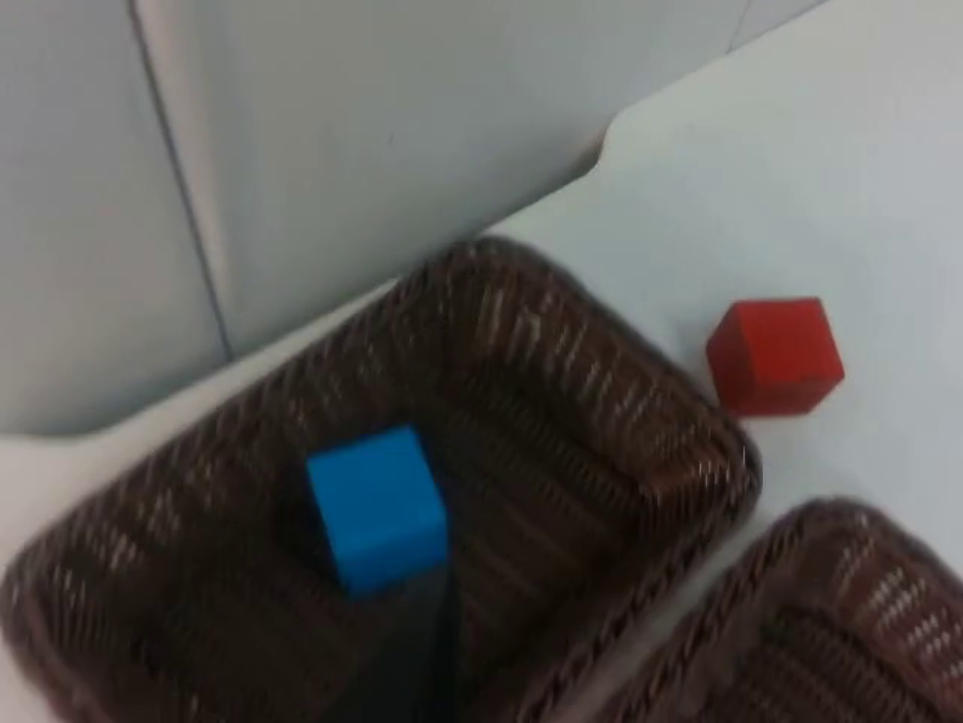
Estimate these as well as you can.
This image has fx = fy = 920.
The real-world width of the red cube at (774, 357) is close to 0.07 metres.
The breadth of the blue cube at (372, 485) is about 0.05 metres.
